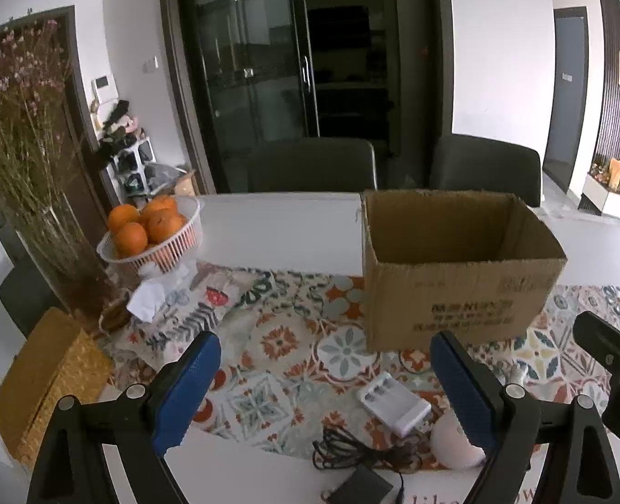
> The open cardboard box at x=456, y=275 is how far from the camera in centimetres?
23.5 cm
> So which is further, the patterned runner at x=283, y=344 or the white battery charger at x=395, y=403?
the patterned runner
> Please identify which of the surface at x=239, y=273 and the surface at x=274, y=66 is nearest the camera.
the surface at x=239, y=273
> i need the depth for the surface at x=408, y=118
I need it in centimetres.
143.4 cm
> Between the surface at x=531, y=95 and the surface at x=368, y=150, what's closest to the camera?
the surface at x=368, y=150
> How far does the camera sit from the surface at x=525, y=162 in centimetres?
65.0 cm
